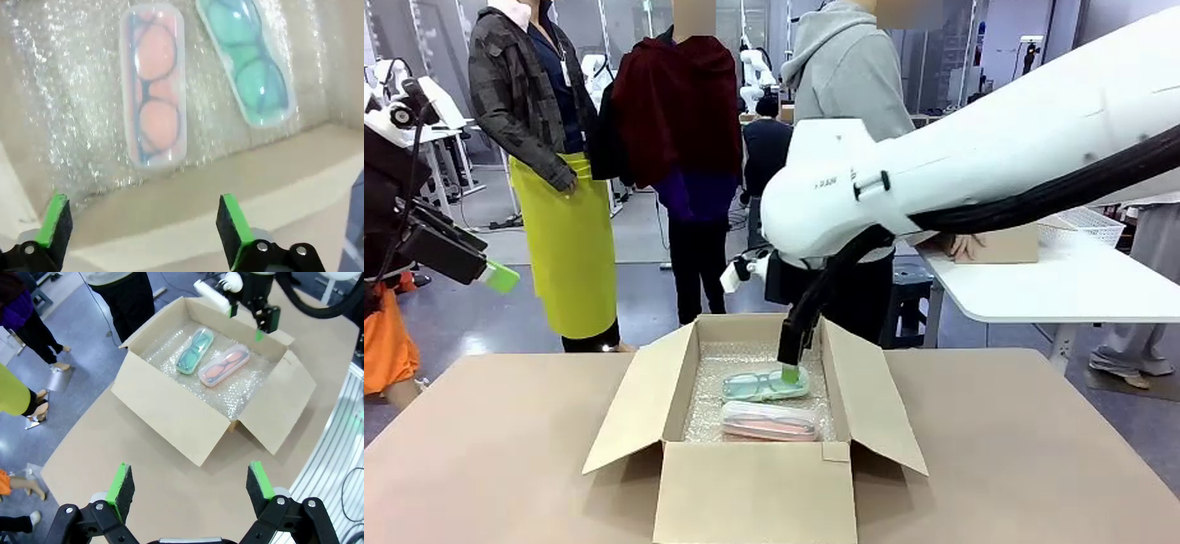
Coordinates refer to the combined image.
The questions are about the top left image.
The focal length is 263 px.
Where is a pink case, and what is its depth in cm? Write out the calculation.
Location: (153, 86)
Endpoints: (150, 4), (156, 168)
Size in pixels = √((156 - 150)² + (168 - 4)²) = 164 px
True size ≈ 17.9 cm
Depth = focal length × true size / size in pixels = 263 × 17.9 / 164 = 28.7 cm
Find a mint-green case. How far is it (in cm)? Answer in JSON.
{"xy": [246, 53], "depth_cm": 24.3}
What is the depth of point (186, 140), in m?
0.292
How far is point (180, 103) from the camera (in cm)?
27.8
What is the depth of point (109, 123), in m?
0.279
